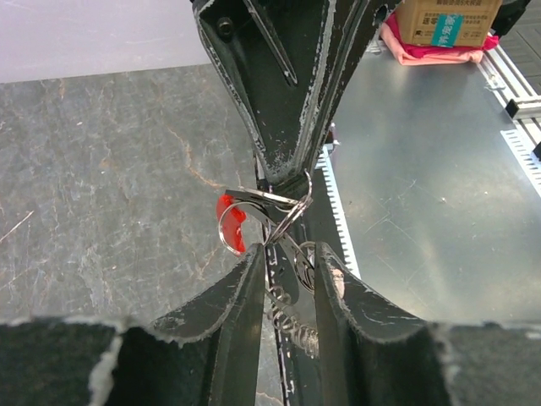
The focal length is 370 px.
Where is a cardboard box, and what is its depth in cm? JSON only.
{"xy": [442, 23], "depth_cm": 72.7}
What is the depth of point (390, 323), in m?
0.070
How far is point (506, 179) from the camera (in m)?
0.627
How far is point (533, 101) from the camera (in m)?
0.705
